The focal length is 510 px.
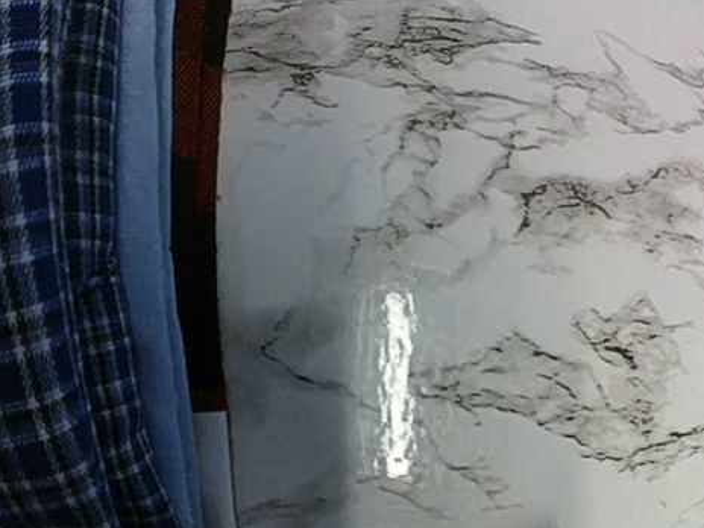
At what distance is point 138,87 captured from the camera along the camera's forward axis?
77 millimetres

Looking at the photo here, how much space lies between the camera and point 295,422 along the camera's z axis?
104 mm

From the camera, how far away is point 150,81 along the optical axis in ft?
0.258

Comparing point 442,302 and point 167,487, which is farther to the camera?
point 442,302

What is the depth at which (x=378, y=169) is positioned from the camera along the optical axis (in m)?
0.118

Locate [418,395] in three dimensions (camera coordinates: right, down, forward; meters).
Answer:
(0.014, 0.028, 0.106)

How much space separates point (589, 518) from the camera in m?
0.100

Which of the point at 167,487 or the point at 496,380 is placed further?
the point at 496,380

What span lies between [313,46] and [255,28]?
0.057 ft

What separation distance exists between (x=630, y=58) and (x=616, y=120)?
26mm

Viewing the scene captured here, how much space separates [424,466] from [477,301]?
0.126 ft

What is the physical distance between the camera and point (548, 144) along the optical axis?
0.401 feet

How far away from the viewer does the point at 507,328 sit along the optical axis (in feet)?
0.362

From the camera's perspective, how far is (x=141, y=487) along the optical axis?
71 mm

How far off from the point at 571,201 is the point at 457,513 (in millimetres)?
79

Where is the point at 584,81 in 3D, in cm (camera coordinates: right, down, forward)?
(6.4, -5.3, 12.8)

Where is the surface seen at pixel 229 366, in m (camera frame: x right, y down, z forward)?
(-0.026, 0.022, 0.106)

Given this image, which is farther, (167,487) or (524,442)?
(524,442)

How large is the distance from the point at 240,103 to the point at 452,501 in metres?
0.106

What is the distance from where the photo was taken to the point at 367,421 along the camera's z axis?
0.105 m
